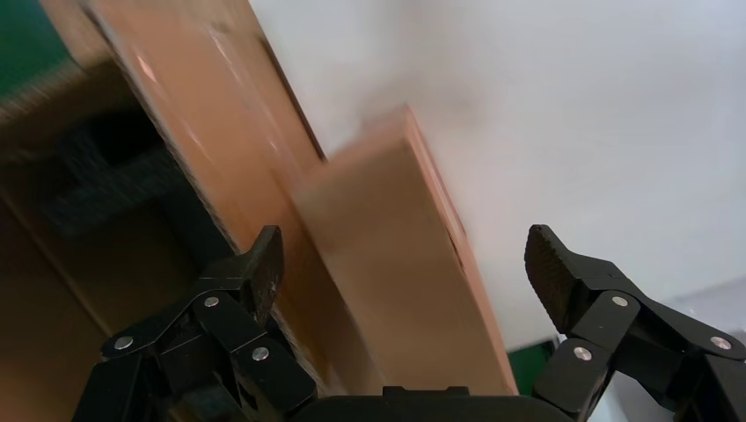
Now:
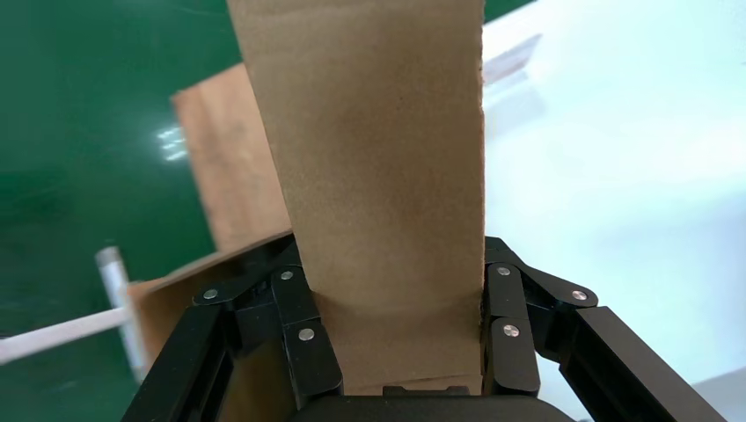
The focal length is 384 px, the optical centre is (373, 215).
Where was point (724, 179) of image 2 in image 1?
out of view
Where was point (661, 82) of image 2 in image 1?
out of view
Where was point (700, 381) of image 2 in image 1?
[692, 295]
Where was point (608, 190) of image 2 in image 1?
[623, 31]
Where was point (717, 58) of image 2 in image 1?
out of view
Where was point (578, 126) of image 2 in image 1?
out of view
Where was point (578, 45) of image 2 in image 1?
out of view
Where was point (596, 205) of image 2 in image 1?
[600, 60]
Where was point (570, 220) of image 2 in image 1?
[556, 88]
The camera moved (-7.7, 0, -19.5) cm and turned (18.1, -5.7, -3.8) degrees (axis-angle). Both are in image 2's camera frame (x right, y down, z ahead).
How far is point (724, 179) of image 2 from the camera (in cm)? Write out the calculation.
Same point in image 1: out of view, so can't triangulate
Estimated depth ≈ 46.7 cm
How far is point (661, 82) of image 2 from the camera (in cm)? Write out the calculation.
Same point in image 1: out of view, so can't triangulate
Estimated depth ≈ 46.6 cm
